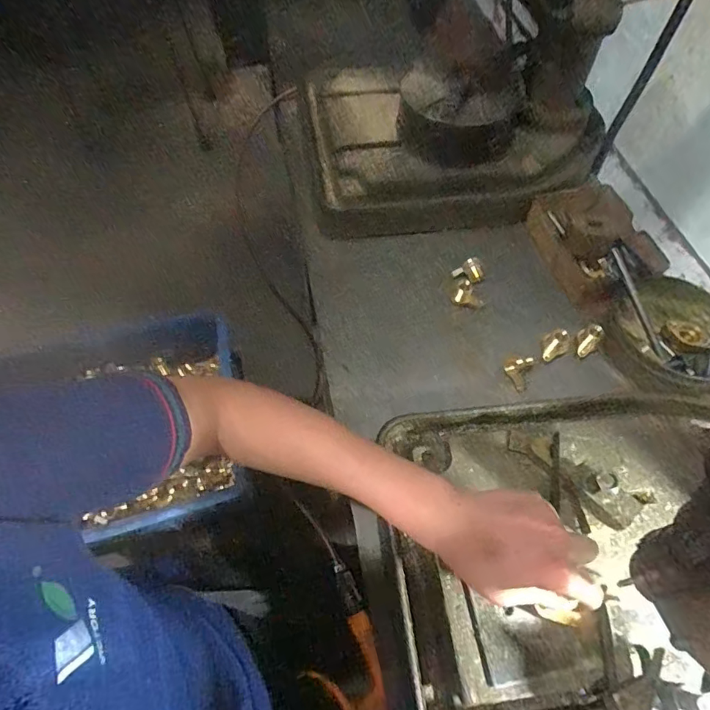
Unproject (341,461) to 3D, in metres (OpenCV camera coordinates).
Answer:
(-0.010, 0.081, 0.361)

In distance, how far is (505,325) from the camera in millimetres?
648

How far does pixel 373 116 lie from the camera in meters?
0.76

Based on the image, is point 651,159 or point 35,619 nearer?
point 35,619

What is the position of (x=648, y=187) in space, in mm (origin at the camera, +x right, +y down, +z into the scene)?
(893, -511, 1434)

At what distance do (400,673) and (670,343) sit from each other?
517 mm

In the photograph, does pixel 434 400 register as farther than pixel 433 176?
No

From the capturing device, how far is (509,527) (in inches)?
13.10

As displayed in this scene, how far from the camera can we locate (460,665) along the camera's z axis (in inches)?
14.80

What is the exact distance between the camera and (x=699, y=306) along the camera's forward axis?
638 millimetres

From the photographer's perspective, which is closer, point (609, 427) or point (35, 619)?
point (35, 619)

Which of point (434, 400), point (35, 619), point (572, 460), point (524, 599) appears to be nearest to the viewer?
point (35, 619)

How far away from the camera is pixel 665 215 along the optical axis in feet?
4.63

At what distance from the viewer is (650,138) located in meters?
1.44

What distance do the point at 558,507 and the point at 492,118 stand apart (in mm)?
541

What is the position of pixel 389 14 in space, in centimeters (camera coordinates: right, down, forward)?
(6.2, -60.3, 83.2)

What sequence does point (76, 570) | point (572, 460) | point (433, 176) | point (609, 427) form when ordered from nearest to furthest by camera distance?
point (76, 570) < point (572, 460) < point (609, 427) < point (433, 176)

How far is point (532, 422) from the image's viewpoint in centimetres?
52.7

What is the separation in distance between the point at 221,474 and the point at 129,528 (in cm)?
16.7

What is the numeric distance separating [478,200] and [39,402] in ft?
2.08

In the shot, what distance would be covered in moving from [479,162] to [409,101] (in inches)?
5.42

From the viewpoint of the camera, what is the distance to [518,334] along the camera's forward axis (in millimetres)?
643

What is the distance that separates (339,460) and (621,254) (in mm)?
501
